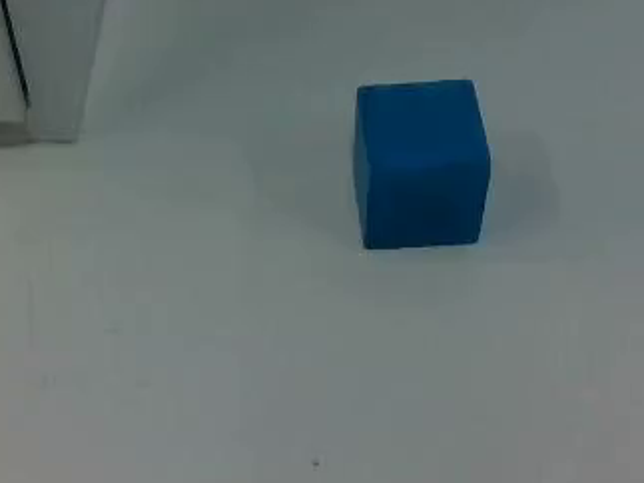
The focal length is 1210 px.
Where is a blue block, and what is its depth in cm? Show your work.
Location: (423, 162)
Edge pixels: (417, 83), (426, 248)
Size in the image = sqrt((426 - 417)^2 + (248 - 83)^2) = 165 px
Real size ≈ 6.9 cm
Depth = focal length * real size / size in the image = 1210 * 6.9 / 165 = 50.6 cm
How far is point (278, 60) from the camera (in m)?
0.595
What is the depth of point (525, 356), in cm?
47.6
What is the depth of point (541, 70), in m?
0.584
